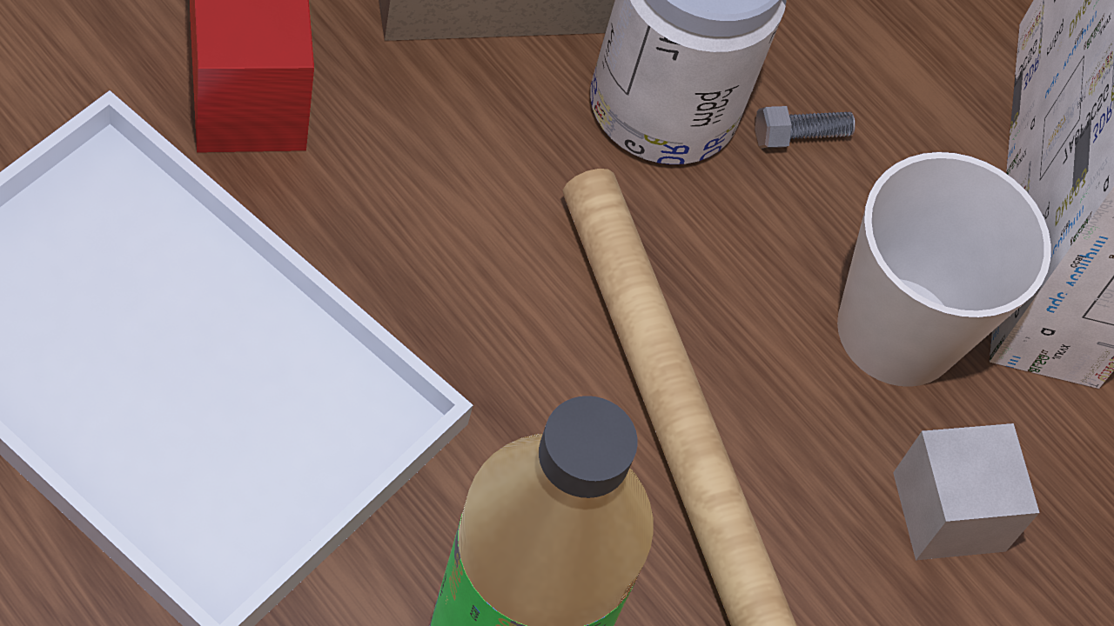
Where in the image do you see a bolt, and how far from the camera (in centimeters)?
[798, 125], 99.1 centimeters

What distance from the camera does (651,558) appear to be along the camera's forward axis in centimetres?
88.6

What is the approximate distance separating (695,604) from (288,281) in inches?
8.81

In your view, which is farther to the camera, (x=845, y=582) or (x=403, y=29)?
(x=403, y=29)

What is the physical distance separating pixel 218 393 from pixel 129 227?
0.089 m

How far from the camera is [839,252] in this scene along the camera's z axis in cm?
97.7

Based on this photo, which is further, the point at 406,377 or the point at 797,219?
the point at 797,219

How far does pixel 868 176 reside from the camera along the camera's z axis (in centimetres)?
100.0

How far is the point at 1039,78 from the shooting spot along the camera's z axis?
3.256 feet

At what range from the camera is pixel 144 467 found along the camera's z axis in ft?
2.846

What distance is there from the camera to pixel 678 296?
95.1 cm

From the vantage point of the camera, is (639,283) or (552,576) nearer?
(552,576)

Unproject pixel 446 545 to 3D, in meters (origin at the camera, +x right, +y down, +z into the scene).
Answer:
(-0.045, 0.096, 0.875)

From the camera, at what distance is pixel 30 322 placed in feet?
2.925

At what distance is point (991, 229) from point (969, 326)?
0.065 metres

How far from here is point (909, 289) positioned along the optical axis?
86.9 centimetres

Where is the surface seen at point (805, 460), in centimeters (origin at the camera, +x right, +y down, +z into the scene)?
(10.8, 6.4, 92.1)

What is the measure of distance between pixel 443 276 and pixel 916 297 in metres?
0.209

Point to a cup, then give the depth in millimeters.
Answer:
(944, 257), 951 millimeters
